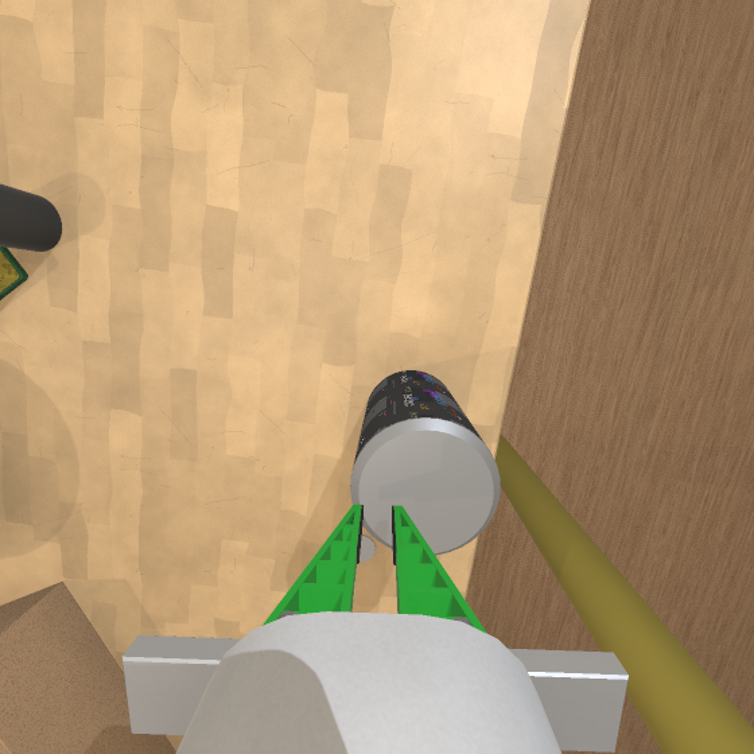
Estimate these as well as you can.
What horizontal-and-vertical displacement aligns the gripper with the coin located at (366, 548)?
1.1 centimeters to the left; 11.2 centimeters down.

How far away from the fingertips is the cylinder located at (27, 221)?
Around 28.3 centimeters.

For the next grasp on the can located at (423, 463), shift left or shift right?
Right.

